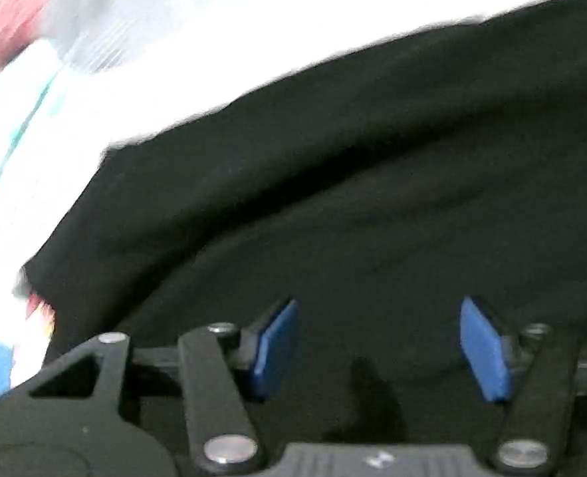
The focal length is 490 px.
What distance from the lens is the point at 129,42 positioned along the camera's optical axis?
2.424 ft

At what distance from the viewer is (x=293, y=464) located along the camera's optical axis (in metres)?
0.058

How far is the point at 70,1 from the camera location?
30.35 inches

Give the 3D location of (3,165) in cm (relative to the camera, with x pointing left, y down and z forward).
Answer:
(46.9, -10.1, 69.6)

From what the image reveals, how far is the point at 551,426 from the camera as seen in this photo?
5.9cm

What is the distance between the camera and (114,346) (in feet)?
0.297

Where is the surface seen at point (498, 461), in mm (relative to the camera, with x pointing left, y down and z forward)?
(-25, 29, 55)

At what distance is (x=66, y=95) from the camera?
0.763 meters

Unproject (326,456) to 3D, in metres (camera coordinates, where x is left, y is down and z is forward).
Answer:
(-0.003, 0.028, 0.059)

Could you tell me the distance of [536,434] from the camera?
5.8 centimetres

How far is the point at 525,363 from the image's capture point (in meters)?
0.083

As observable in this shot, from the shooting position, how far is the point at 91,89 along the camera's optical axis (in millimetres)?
759
